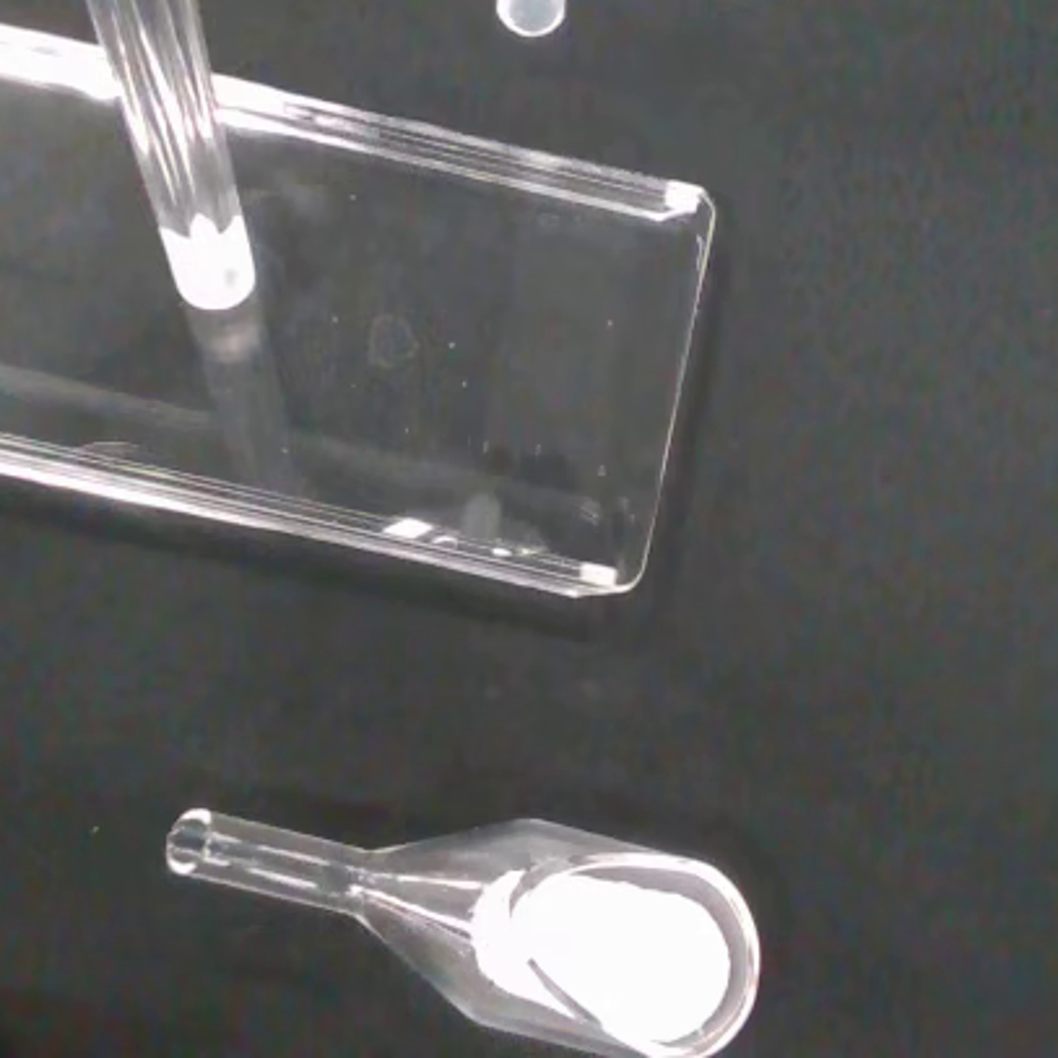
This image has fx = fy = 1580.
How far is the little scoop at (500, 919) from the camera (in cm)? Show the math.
Actual size: about 10.8 cm
Edges: (171, 837), (756, 984)
Size in pixels = sqrt((756 - 171)^2 + (984 - 837)^2) = 603 px
Distance from the camera = focal length * actual size / size in pixels = 1580 * 10.8 / 603 = 28.3 cm
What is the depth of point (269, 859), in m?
0.29
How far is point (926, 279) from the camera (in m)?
0.36
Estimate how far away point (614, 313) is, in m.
0.34
